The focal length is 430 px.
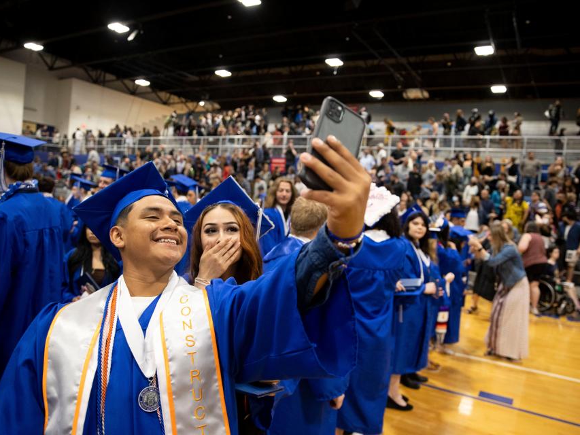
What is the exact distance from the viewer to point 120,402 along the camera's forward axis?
3.87ft

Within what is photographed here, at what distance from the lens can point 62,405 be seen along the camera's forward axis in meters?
1.18

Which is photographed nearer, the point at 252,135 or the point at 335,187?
the point at 335,187

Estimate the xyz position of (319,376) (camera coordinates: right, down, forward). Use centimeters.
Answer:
(7, 39, 107)

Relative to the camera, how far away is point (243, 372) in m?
1.22

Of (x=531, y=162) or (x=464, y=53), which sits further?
(x=464, y=53)

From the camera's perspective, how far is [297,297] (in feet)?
3.43

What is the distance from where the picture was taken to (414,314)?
398cm

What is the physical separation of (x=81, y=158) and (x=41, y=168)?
4188 mm

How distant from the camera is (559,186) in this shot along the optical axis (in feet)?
36.7

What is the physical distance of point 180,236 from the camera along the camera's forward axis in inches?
58.7

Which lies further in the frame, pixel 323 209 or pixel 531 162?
pixel 531 162

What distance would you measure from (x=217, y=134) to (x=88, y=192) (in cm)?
1450

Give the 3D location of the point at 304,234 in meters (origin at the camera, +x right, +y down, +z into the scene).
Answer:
(0.09, 0.11, 2.71)

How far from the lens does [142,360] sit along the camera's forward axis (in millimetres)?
1207

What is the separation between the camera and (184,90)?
1037 inches

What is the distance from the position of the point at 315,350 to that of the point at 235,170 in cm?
1464

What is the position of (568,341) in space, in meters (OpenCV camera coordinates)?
(4.27, 1.90, 6.52)

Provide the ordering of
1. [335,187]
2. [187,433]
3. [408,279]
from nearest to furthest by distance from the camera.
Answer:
[335,187] < [187,433] < [408,279]

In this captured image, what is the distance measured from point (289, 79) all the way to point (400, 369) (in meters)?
20.3

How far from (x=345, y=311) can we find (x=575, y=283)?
1094cm

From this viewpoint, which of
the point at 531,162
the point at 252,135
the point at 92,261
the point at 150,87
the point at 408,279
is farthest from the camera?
the point at 150,87

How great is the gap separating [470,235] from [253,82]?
1955 centimetres
